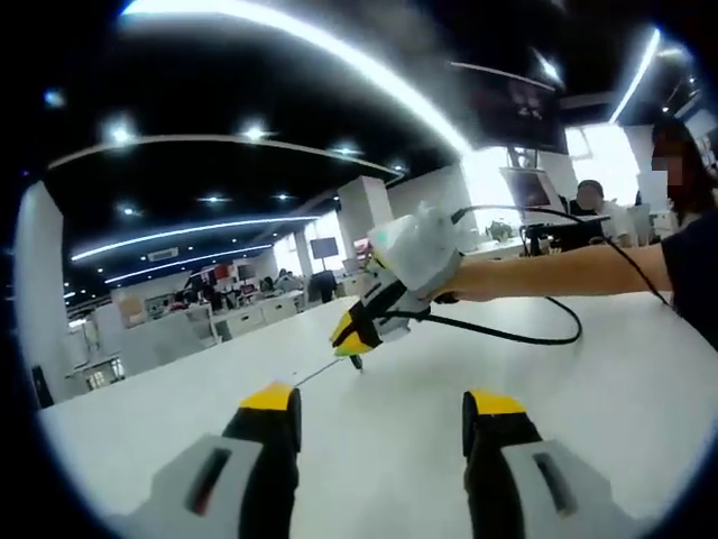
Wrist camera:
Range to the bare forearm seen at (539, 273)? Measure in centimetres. Roughly 21.6 centimetres.
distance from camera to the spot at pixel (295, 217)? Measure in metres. The camera is 5.617 metres from the spot at pixel (295, 217).
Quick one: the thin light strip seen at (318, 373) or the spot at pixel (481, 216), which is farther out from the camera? The spot at pixel (481, 216) is the more distant one.
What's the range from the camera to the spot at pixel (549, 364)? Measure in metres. Approximately 0.206 metres.
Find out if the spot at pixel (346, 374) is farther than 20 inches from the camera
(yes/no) no
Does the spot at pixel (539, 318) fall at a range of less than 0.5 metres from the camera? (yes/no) yes
